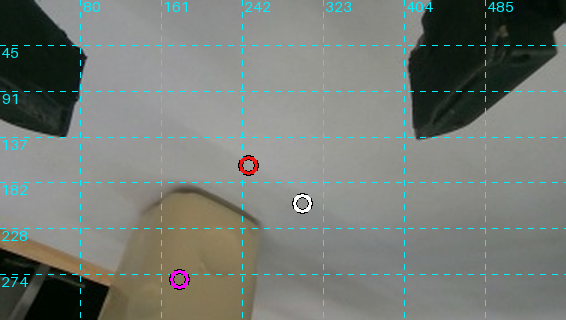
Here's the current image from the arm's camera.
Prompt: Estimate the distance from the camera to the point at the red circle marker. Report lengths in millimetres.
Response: 260 millimetres.

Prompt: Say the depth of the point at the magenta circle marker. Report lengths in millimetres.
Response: 237 millimetres.

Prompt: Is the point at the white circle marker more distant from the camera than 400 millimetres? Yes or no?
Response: No.

